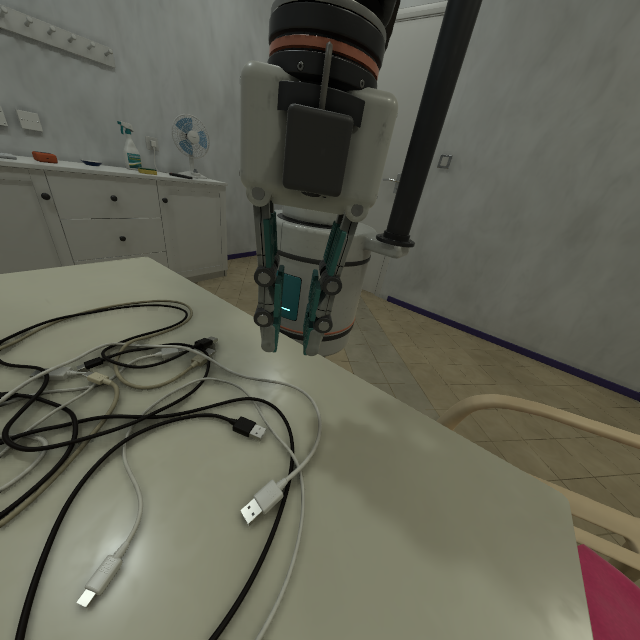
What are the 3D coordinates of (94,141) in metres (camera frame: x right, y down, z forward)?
(-1.478, -1.170, 1.671)

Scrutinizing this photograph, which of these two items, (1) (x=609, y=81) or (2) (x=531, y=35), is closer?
(1) (x=609, y=81)

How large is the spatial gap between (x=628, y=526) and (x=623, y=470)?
1038 mm

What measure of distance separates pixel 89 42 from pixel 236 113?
1042mm

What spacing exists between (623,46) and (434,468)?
236.2 cm

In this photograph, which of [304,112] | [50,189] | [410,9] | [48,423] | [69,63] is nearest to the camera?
[304,112]

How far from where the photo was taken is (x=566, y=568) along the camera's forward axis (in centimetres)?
20.0

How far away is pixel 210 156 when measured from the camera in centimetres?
227.8

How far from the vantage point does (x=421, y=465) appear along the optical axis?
25.7 cm

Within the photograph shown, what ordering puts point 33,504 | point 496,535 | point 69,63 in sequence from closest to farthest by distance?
point 33,504 < point 496,535 < point 69,63

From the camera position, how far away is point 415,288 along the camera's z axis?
232.2cm

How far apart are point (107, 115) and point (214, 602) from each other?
2519 millimetres

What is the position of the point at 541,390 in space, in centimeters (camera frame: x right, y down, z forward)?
(140.5, 44.7, 161.7)

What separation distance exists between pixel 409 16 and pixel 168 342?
2.68 metres

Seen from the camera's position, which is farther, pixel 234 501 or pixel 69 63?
pixel 69 63

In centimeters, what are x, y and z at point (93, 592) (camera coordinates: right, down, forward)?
(-13.4, 16.1, 15.0)

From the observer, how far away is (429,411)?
4.305 ft

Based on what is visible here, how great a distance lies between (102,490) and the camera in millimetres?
198

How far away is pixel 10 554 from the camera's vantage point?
6.35 inches

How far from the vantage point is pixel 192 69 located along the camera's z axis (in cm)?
192.8

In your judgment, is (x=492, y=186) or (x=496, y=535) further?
(x=492, y=186)

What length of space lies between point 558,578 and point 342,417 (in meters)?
0.20

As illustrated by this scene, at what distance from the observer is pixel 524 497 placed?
0.24 m
